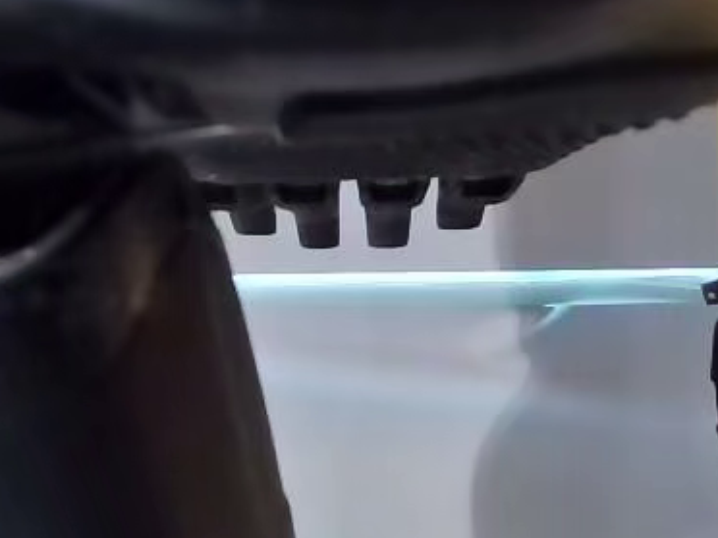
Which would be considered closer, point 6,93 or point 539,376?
point 6,93

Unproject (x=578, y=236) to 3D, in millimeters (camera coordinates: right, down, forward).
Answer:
(47, -7, 134)

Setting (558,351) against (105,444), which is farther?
(558,351)

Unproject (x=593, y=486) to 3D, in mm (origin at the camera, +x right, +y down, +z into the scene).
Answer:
(51, 48, 132)

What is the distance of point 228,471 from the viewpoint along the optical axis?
0.225ft

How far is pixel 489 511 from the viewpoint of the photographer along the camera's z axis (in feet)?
0.385

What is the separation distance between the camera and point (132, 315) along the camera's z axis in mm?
58

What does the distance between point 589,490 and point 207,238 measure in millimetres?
107

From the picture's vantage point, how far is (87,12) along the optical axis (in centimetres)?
4.9

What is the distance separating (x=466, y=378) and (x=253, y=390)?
48 mm

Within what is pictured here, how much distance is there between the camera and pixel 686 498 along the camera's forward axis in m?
0.123

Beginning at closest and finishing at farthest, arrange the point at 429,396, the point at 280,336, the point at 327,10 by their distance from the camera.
the point at 327,10 < the point at 429,396 < the point at 280,336

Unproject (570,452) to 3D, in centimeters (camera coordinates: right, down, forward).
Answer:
(4.7, 4.1, 13.5)

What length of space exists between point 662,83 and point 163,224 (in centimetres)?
4.7

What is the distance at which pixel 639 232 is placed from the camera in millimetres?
121

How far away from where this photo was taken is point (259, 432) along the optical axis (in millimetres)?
74

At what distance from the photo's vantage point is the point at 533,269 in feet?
0.456

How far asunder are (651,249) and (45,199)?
11.7cm

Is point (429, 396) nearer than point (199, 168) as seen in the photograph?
No

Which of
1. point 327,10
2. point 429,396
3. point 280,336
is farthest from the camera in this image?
point 280,336

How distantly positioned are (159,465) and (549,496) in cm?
10.3

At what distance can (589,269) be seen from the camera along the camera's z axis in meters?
0.132

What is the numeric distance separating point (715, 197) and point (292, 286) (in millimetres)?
102
